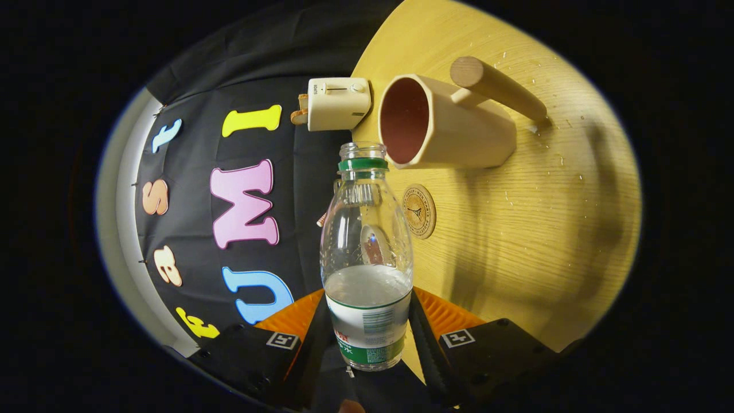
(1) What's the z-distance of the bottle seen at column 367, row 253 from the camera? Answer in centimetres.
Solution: 10.1
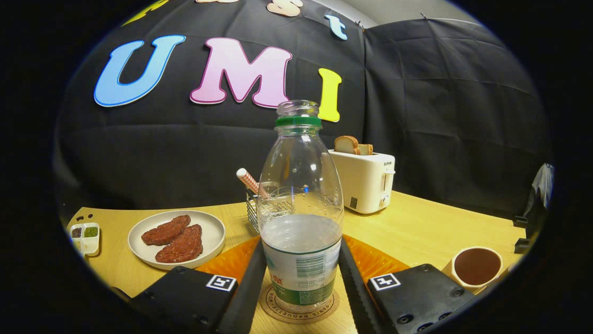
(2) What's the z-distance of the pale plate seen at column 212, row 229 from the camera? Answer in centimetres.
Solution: 29.7
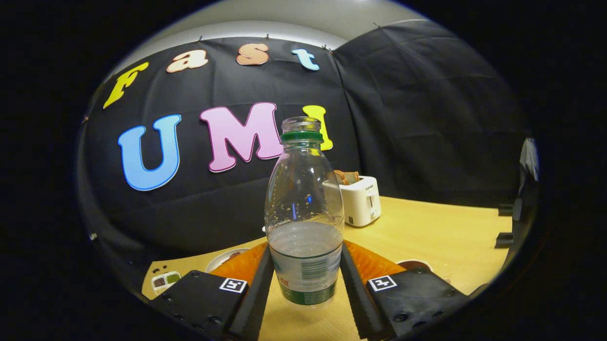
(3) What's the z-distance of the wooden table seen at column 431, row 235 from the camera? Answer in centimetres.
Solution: 31.3
